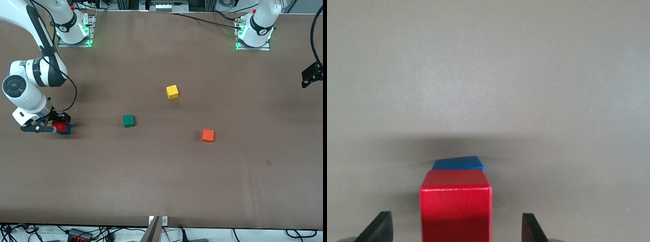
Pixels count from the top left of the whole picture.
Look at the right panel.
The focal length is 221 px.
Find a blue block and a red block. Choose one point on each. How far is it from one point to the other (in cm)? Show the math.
Blue block: at (458, 164), depth ≈ 21.6 cm
Red block: at (456, 216), depth ≈ 15.1 cm
Offset across the image ≈ 2.8 cm
Depth offset = 21.6 - 15.1 = 6.5 cm
Total distance = √(offset across the image² + depth offset²) = √(2.8² + 6.5²) = 7.1 cm
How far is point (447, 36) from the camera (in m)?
0.231
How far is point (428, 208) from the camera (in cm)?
14.9
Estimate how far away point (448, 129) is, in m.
0.241
